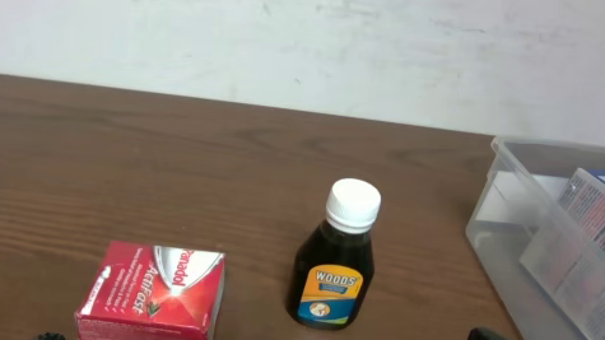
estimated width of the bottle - 4.6 cm.
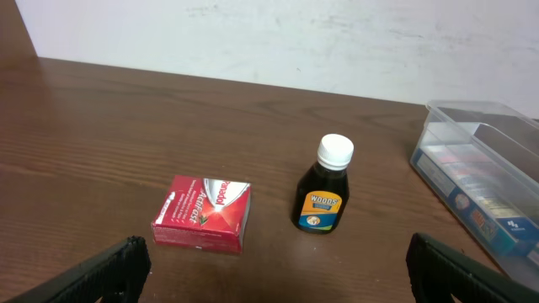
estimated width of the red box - 8.3 cm.
